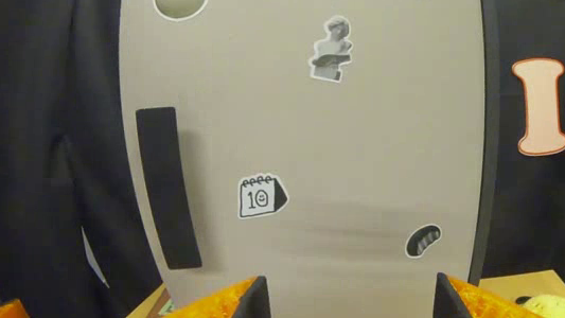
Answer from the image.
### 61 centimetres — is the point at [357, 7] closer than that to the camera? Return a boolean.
true

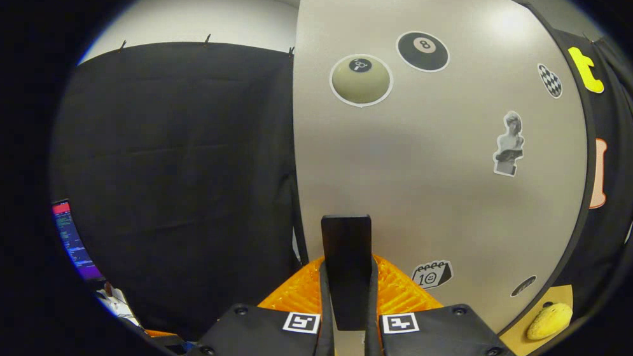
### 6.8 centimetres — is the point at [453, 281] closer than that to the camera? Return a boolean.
false

